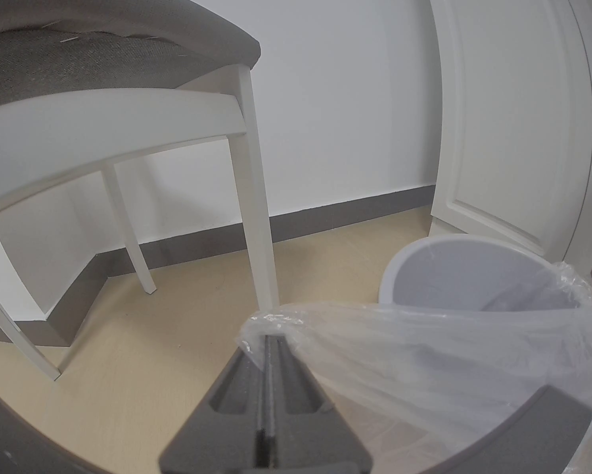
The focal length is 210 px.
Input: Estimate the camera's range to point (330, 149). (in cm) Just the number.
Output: 60.8
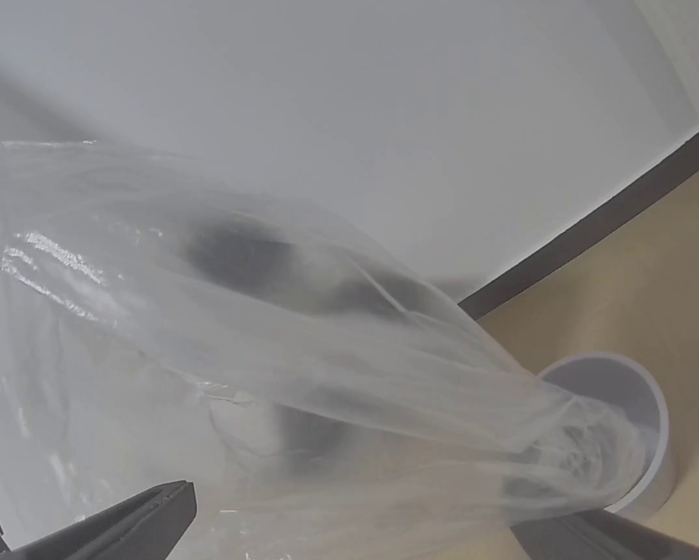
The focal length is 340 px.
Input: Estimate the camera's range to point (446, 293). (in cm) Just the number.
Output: 95.6
